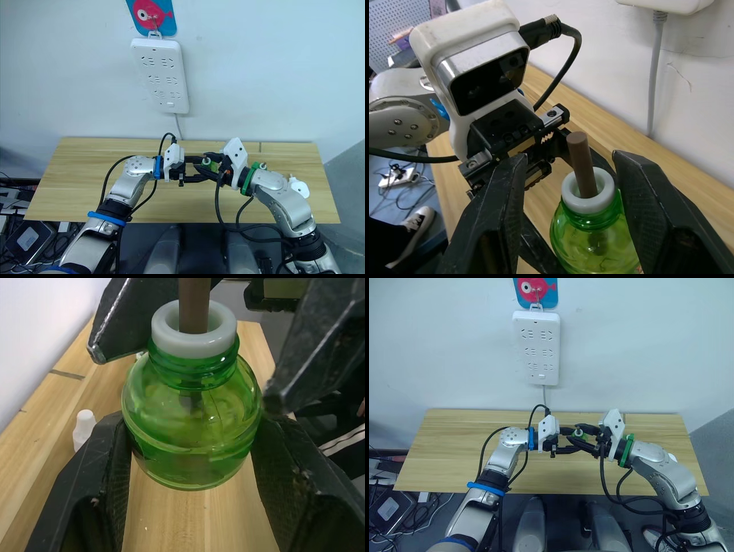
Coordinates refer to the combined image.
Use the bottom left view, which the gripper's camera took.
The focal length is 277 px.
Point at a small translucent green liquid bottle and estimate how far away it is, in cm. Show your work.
Pixel: (188, 431)
Opposite edges: (161, 307), (217, 485)
Size in the image = √((217 - 161)² + (485 - 307)²) = 187 px
Physical size ≈ 5.1 cm
Depth = focal length × physical size / size in the image = 277 × 5.1 / 187 = 7.6 cm
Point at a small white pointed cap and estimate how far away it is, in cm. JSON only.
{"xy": [85, 427], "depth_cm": 22.7}
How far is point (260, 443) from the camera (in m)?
0.08
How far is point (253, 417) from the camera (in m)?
0.07
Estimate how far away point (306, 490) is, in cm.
5.7
